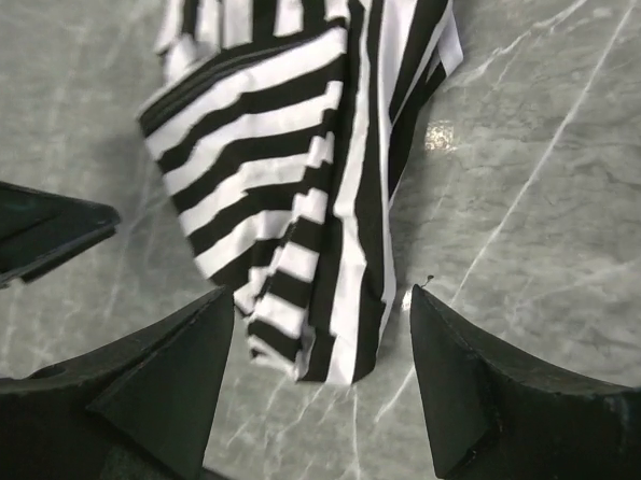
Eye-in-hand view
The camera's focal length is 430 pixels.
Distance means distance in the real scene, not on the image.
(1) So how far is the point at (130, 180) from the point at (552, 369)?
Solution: 40.0 cm
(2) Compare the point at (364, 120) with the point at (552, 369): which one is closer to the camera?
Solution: the point at (552, 369)
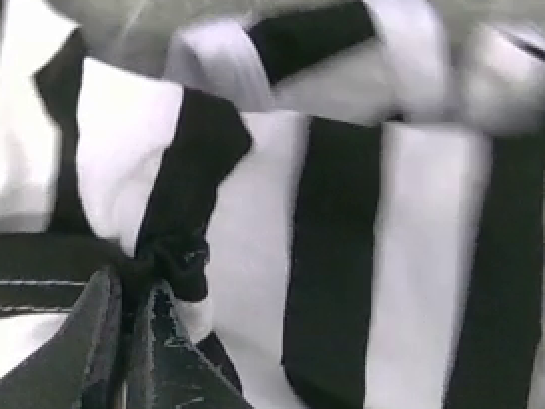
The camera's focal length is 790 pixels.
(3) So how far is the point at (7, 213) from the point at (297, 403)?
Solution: 7.9 cm
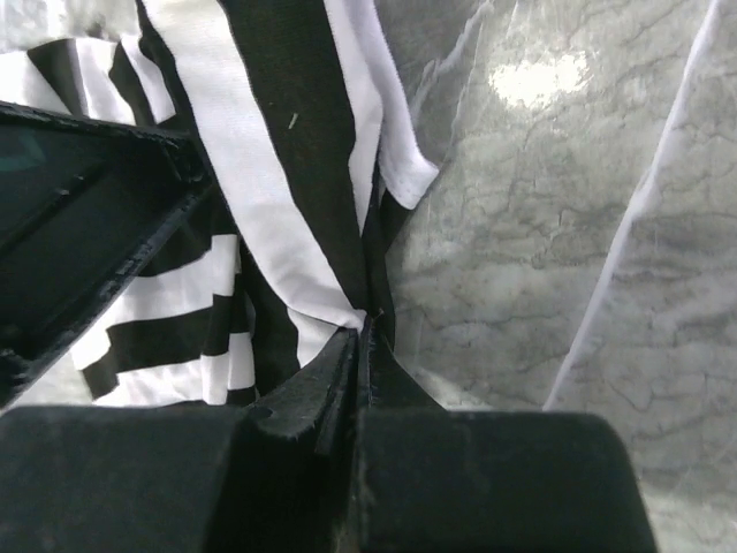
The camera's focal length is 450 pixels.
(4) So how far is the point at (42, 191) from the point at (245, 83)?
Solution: 5.4 cm
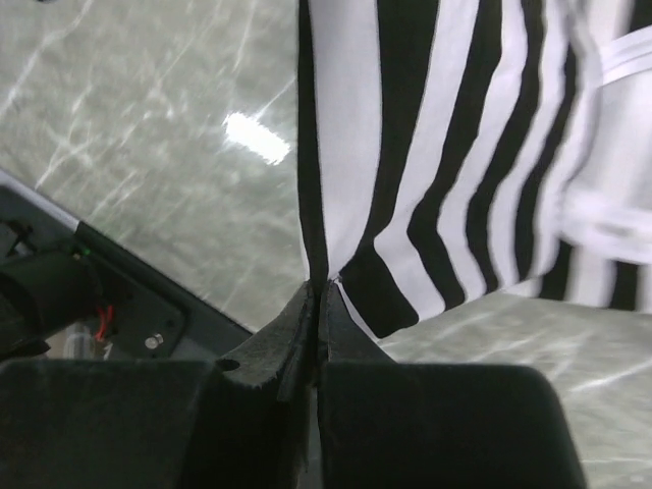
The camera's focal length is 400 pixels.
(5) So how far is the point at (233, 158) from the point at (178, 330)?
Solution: 14.9 cm
